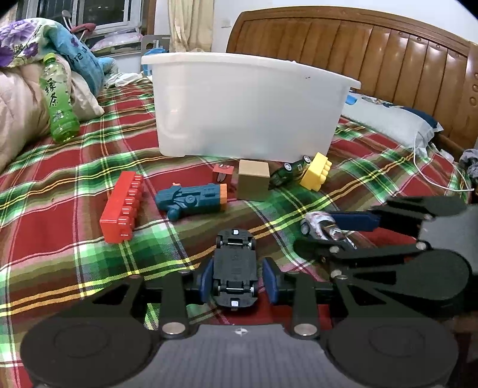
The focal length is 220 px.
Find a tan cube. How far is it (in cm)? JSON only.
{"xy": [253, 178], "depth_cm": 20.1}
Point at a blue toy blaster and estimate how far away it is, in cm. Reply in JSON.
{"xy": [192, 200], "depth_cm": 18.1}
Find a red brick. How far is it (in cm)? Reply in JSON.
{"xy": [122, 205], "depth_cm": 15.6}
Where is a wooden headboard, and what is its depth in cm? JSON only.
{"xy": [373, 53], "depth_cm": 65.9}
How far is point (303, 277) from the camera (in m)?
0.097
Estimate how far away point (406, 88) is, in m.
0.606
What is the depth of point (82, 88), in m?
0.387
